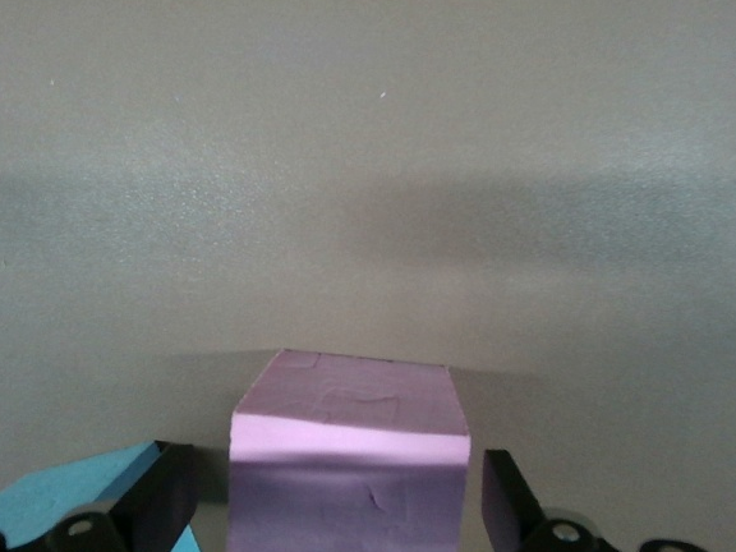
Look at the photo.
[request] I'd like the distance from the camera to the blue cube at (73,492).
[reply] 166 mm
[request] I'd like the distance from the camera to the pale pink cube at (348,482).
[reply] 131 mm
[request] I'd like the distance from the camera to point (341,405).
[reply] 142 mm
